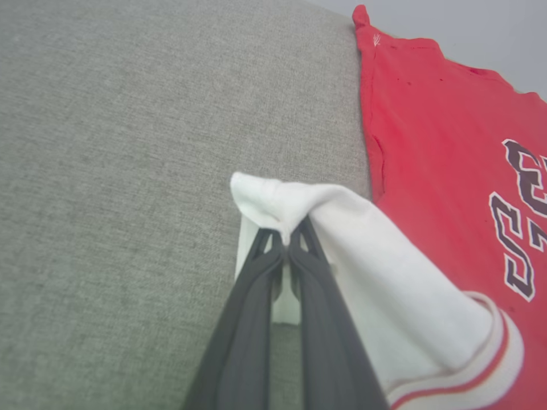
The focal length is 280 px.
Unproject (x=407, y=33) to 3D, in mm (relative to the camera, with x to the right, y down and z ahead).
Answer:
(259, -334, 501)

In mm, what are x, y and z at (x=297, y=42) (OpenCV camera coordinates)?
(21, -146, 242)

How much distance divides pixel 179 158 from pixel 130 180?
0.086 ft

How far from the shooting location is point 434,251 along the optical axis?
0.154 m

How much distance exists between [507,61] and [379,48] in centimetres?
44.5

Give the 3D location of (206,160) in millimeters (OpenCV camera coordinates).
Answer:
(-36, -24, 154)

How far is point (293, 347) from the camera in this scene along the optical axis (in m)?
0.122

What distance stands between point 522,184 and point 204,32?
0.286 m

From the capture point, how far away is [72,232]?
0.407 feet

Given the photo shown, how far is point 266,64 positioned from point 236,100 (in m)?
0.053

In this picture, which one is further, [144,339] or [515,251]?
[515,251]

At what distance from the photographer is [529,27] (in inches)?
17.66

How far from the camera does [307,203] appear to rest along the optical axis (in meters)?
0.094

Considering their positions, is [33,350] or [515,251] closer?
[33,350]

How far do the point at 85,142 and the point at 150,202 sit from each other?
0.048 metres

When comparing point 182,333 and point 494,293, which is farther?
point 494,293

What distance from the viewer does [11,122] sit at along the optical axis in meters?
0.141

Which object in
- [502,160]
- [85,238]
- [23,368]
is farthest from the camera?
[502,160]

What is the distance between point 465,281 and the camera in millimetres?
149

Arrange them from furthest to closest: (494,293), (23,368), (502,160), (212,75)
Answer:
(502,160), (212,75), (494,293), (23,368)

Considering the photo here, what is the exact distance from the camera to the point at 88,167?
138mm

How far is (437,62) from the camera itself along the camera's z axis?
30.4 centimetres

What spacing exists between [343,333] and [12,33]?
0.827 ft
